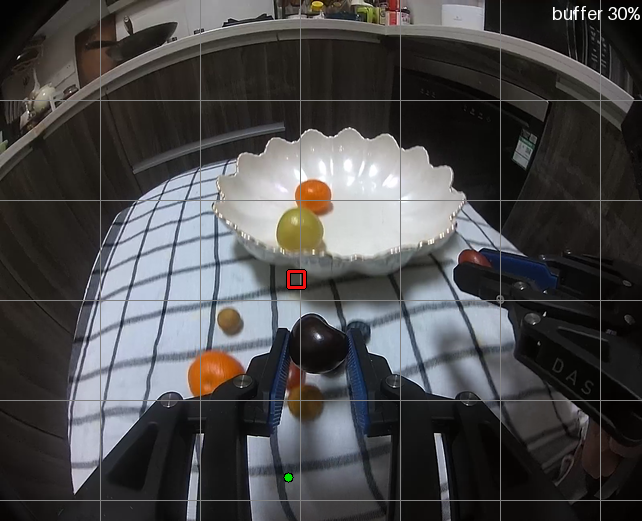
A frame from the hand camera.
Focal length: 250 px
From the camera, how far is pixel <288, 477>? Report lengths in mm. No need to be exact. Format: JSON {"result_mm": 130}
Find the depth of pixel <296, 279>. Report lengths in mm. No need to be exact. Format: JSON {"result_mm": 249}
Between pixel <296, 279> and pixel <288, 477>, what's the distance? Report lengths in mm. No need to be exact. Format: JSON {"result_mm": 183}
